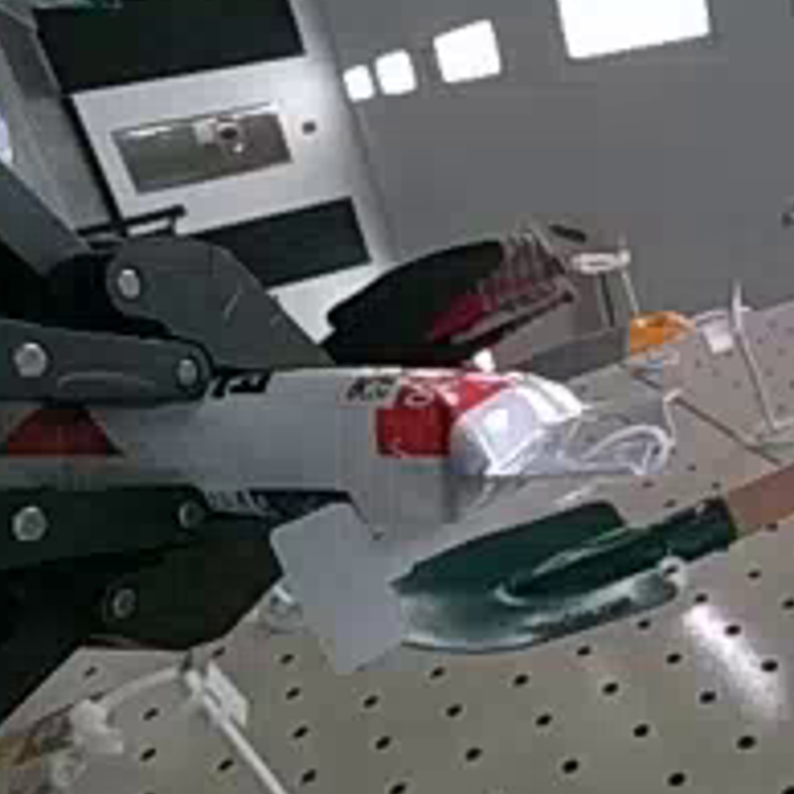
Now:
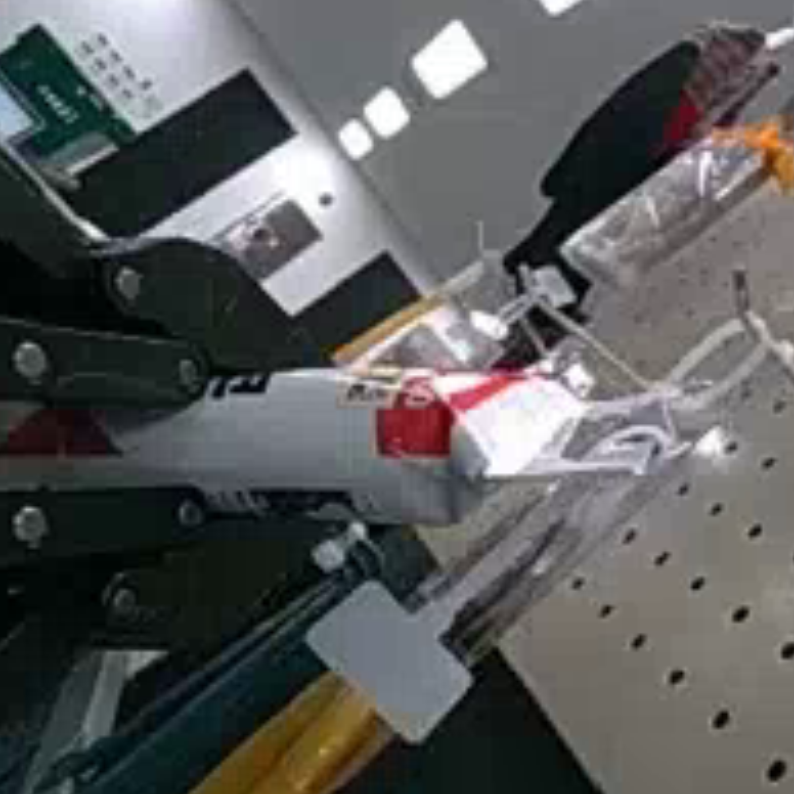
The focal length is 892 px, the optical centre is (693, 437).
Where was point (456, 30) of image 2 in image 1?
[483, 30]
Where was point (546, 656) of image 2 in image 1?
out of view
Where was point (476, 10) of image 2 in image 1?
[507, 20]
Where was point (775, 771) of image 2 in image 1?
out of view
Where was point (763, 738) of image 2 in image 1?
out of view
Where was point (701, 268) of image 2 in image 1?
hidden
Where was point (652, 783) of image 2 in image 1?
out of view
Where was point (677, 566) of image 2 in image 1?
out of view
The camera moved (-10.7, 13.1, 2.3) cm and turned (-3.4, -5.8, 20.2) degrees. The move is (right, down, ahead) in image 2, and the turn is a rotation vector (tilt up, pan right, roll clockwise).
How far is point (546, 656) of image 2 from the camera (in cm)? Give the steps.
Match in image 1: out of view, so can't triangulate
Depth ≈ 33.5 cm
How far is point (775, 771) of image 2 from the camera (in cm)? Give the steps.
Match in image 1: out of view, so can't triangulate
Depth ≈ 24.5 cm
